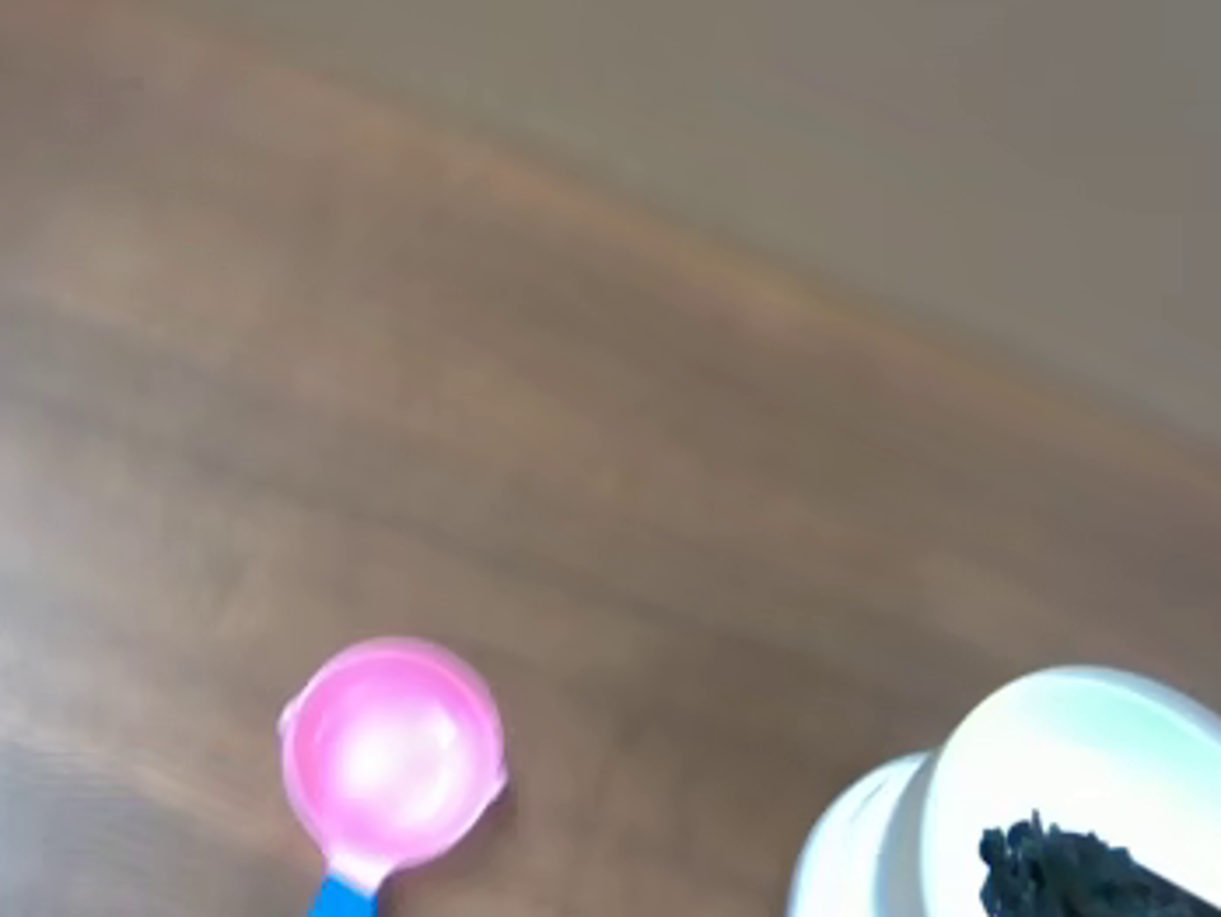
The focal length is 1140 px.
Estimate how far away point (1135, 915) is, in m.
0.08
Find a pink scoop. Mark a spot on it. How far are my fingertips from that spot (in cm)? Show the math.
Where the fingertips would meet: at (481, 880), depth: about 9.5 cm
Pink scoop: at (393, 736), depth: about 41.8 cm
Ahead = object depth - fingertip depth = 41.8 - 9.5 = 32.3 cm
Right of the fingertips: about -3.6 cm
Down from the fingertips: about 6.1 cm
Total distance = sqrt(ahead^2 + right^2 + down^2) = sqrt(32.3^2 + (-3.6)^2 + 6.1^2) = 33.1 cm
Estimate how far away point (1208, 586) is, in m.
0.58
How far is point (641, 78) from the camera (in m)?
0.56
